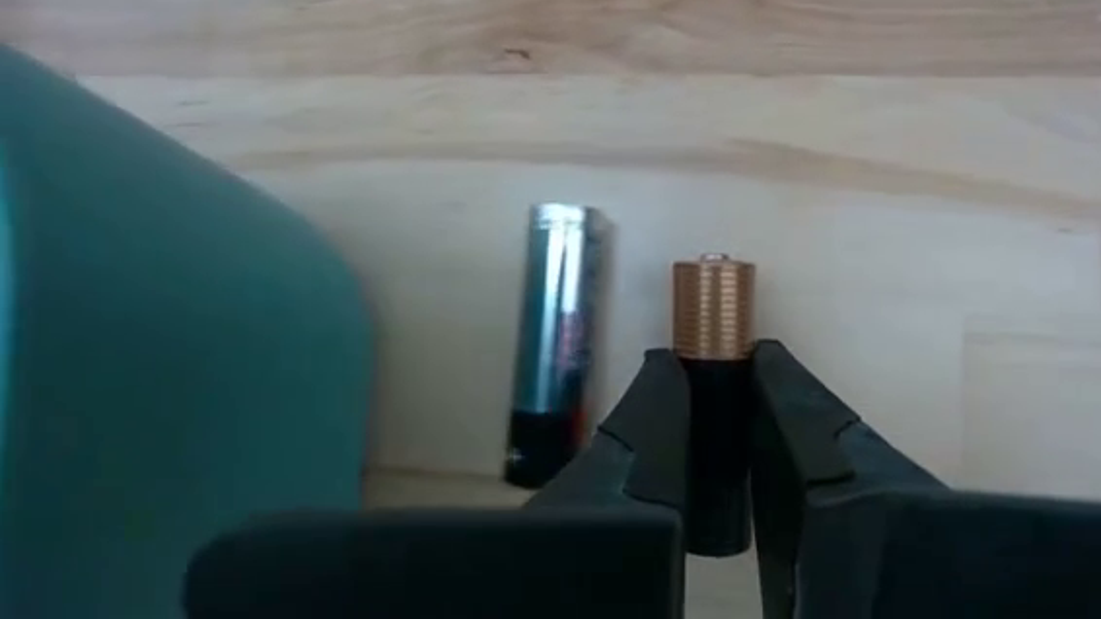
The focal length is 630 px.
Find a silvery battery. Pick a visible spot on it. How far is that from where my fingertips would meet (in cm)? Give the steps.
Where the fingertips would meet: at (693, 379), depth ≈ 10.9 cm
Silvery battery: at (555, 335), depth ≈ 11.3 cm
Ahead = object depth − fingertip depth = 11.3 − 10.9 = 0.4 cm
Right of the fingertips ≈ -2.4 cm
Down from the fingertips ≈ -0.7 cm
Straight-line distance = √(ahead² + right² + down²) = √(0.4² + (-2.4)² + (-0.7)²) = 2.5 cm
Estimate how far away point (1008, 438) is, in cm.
10.7
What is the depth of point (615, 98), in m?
0.120
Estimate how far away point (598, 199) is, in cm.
11.9
